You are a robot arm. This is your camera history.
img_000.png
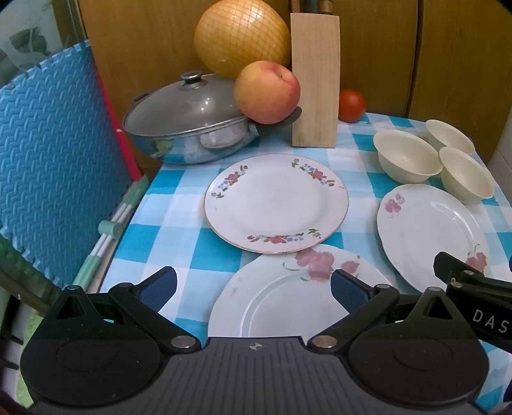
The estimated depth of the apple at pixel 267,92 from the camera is 23.7 centimeters.
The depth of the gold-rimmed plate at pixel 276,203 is 28.8 centimeters.
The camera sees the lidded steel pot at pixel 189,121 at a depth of 29.8 centimeters.
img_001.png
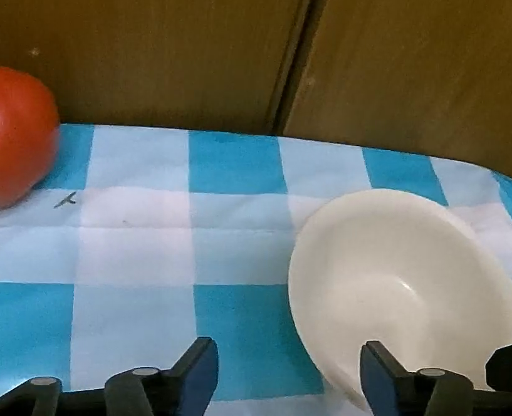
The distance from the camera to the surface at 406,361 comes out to 20.5 centimeters.
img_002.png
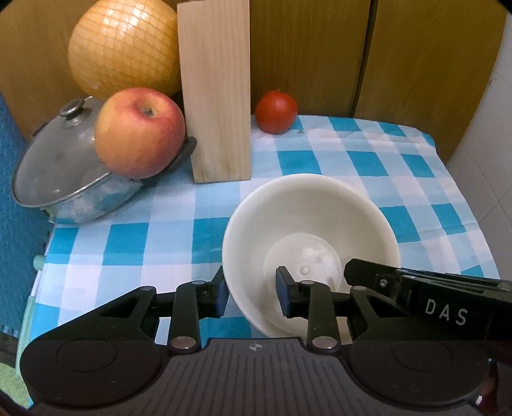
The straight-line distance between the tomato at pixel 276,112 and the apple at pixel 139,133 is 22.8 centimeters.
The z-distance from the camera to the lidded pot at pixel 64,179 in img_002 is 19.5 centimeters.
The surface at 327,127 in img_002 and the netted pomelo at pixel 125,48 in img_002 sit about 33.1 centimeters from each other.
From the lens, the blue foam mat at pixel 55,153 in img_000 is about 43.1 centimeters away.
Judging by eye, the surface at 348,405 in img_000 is 3.5 centimeters from the camera.
